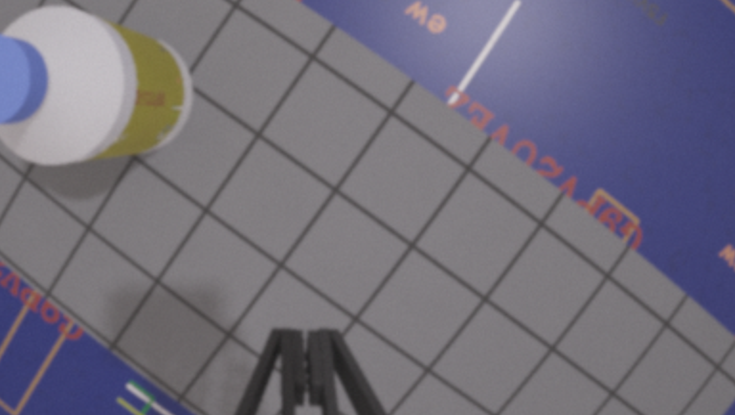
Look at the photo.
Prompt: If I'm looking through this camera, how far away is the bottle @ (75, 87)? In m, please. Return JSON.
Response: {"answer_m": 0.212}

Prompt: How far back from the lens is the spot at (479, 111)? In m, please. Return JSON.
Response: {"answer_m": 0.329}

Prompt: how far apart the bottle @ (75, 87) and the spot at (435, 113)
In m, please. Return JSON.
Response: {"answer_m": 0.178}

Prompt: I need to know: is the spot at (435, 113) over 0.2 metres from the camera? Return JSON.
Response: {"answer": true}

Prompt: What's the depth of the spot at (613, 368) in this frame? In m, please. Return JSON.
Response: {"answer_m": 0.345}

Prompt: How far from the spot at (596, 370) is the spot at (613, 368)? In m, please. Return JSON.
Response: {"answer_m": 0.010}

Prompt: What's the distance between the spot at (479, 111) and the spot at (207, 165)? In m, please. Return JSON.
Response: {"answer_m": 0.141}

